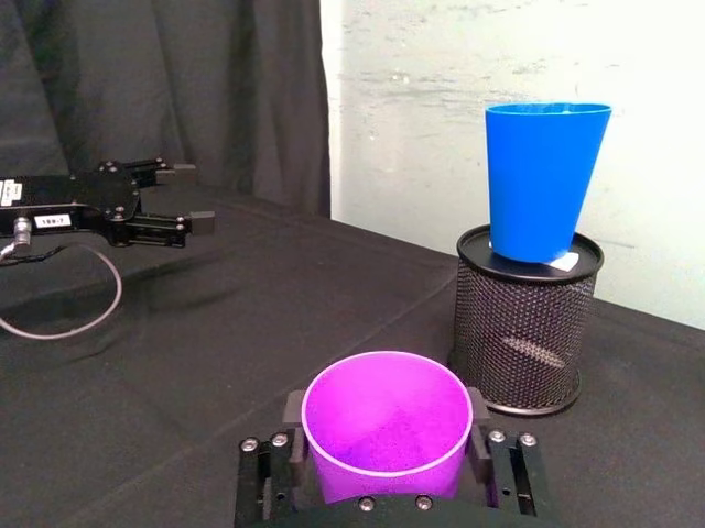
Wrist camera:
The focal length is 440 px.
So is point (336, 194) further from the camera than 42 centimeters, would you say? yes
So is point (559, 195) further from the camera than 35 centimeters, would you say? no
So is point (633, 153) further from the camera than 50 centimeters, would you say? yes
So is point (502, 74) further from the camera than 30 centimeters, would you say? yes
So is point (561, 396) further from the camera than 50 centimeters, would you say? no
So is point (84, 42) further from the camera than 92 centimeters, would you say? no
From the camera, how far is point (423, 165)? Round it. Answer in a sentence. It's 85 centimeters away.
